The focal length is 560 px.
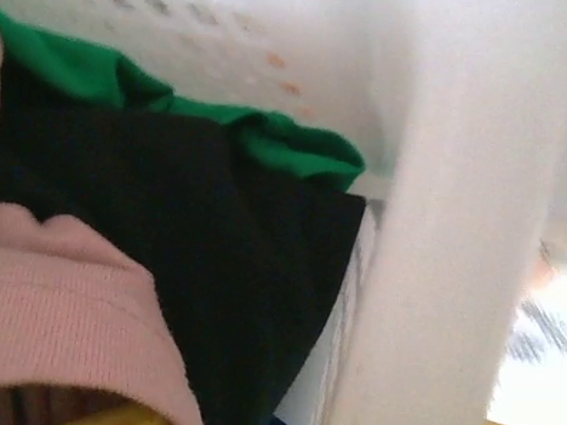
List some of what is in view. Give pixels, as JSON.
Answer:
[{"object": "dark mass", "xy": [173, 250]}, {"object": "green fabric", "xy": [287, 150]}]

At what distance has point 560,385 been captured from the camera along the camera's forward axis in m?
0.143

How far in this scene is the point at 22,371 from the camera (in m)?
0.065

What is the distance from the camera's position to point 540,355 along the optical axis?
0.473 ft

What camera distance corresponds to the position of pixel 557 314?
143 millimetres

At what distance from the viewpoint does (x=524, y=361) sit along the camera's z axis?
14.6cm

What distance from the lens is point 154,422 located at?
0.077 metres

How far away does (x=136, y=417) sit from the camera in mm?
79
